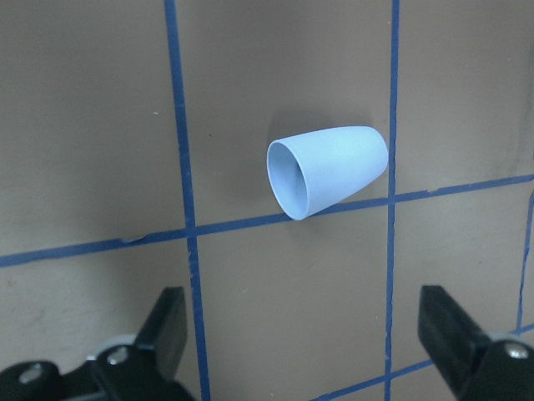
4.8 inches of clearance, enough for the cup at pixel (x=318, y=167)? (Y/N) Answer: Y
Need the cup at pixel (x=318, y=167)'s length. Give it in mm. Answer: It comes to about 120 millimeters.
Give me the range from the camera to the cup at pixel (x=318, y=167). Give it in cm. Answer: Its depth is about 34.8 centimeters.
